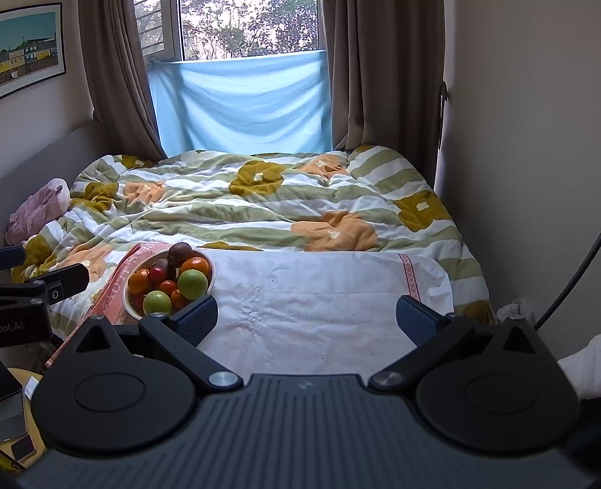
[INFO] the point at (272, 306) camera depth: 47.9 cm
[INFO] the metal bowl at (211, 277) camera depth: 49.6 cm
[INFO] the point at (480, 68) camera depth: 86.4 cm
[INFO] the white cloth at (319, 301) camera depth: 48.6 cm
[INFO] the brown kiwi at (179, 254) camera depth: 50.9 cm
[INFO] the point at (369, 246) camera depth: 87.5 cm
